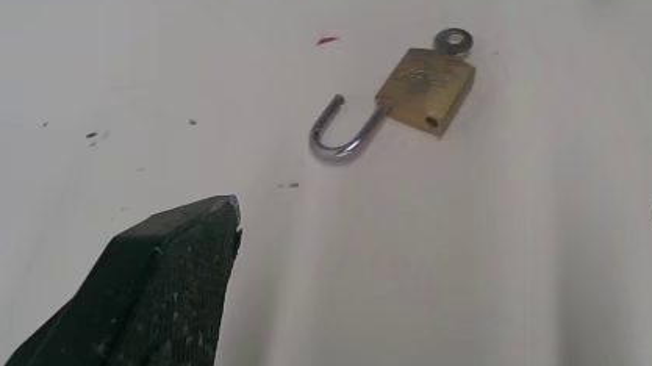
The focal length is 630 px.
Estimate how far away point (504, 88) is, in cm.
19.2
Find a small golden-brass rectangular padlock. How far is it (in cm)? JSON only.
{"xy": [424, 91], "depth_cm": 18.5}
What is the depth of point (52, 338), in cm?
6.5
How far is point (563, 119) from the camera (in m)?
0.184
